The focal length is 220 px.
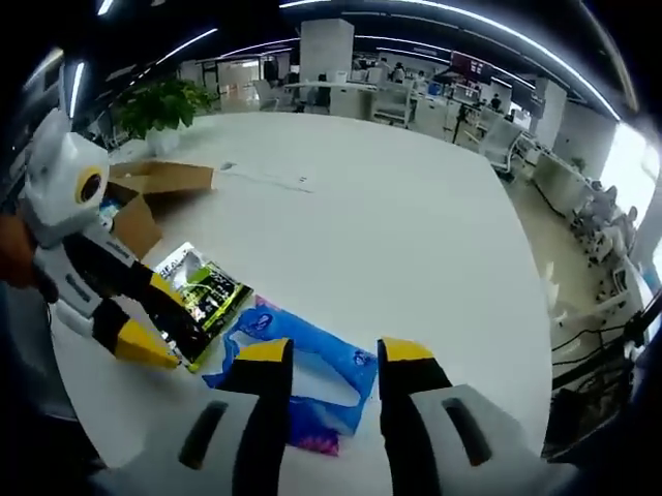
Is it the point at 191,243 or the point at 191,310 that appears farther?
the point at 191,243

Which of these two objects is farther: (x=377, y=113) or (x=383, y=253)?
(x=377, y=113)

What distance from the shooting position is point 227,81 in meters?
4.154

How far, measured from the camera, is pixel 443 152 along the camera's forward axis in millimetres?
601

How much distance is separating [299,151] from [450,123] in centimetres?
303.7

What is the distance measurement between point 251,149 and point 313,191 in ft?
0.985

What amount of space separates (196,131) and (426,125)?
2.595 metres

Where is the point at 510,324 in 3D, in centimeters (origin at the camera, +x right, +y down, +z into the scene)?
(23.3, 10.5, 19.9)

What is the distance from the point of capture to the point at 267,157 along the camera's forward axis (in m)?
0.493

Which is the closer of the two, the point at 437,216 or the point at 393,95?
the point at 437,216

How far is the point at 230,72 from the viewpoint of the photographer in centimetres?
400.1

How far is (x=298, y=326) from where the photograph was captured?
0.153 meters

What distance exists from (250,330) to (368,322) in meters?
0.120

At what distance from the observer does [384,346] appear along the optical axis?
0.090 m

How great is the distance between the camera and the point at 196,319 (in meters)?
0.198

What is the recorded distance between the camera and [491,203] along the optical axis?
0.403 meters

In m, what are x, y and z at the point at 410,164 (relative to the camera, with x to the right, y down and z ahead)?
(0.194, -0.198, 0.493)

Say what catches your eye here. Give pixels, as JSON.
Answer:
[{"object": "potted plant", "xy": [160, 109]}, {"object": "cardboard shoe box", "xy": [145, 196]}]
